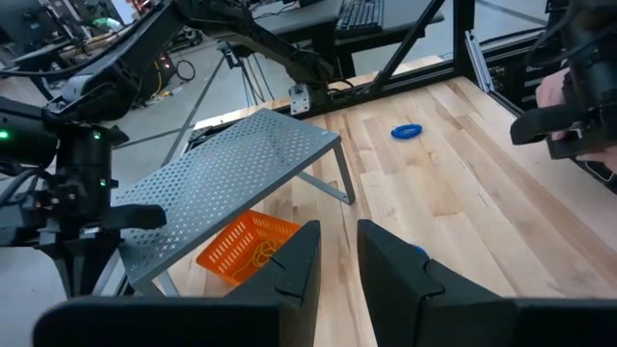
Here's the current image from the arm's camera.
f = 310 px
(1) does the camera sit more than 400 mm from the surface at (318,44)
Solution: yes
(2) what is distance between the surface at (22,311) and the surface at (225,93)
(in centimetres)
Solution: 254.8 cm
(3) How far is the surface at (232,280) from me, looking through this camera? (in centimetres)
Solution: 41.4 cm
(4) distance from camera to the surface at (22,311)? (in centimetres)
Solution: 178.3 cm
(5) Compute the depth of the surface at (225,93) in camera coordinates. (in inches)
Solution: 139.4 in
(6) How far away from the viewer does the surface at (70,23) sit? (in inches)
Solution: 148.6 in
